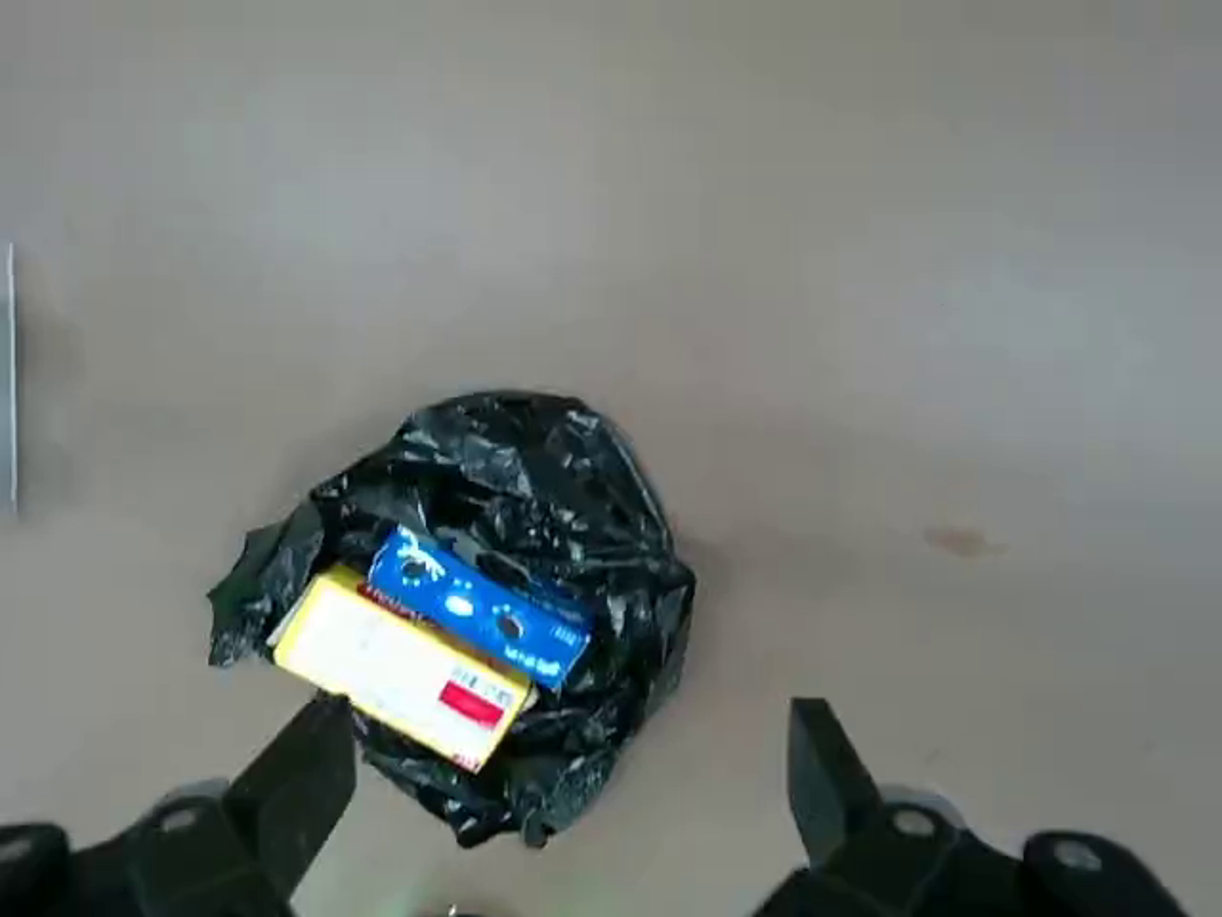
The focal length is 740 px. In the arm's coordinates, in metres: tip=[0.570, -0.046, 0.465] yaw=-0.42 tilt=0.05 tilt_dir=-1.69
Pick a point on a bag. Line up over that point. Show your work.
Bag: pixel (573, 516)
Spot straight below the gripper: (604, 436)
Offset right in the image ≈ -0.021 m
Offset up in the image ≈ -0.048 m
Image right, in the arm's axes = (cos(yaw), sin(yaw)) = (cos(-0.42), sin(-0.42)) = (0.913, -0.408)
Image up, in the arm's axes = (-sin(yaw), cos(yaw)) = (0.408, 0.913)
Move = offset right · image right + offset up · image up = -0.021 · (0.913, -0.408) + (-0.048) · (0.408, 0.913) = (-0.039, -0.035) m
Goal = tip + move = (0.570, -0.046) + (-0.039, -0.035) = (0.531, -0.081) m
Length of the move = √((-0.039)² + (-0.035)²) = 0.052 m
Lined up before moving (within 0.02 m)? 0.052 ≥ 0.02, so no
